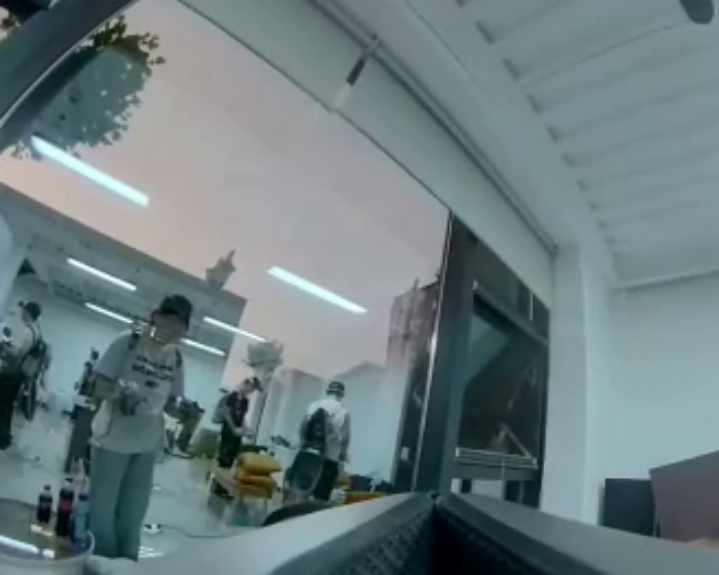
<question>Depth reading at the point at [349, 361]?</question>
<answer>1.39 m.</answer>
<question>Please report the distance between the lens and the point at [487, 275].</question>
<answer>1.61 m.</answer>
<question>Tell me the distance from the viewpoint to the point at [581, 336].</question>
<answer>1.75 m.</answer>
<question>In this picture, how far from the camera is the point at [608, 126]?</question>
<answer>1.55 m.</answer>
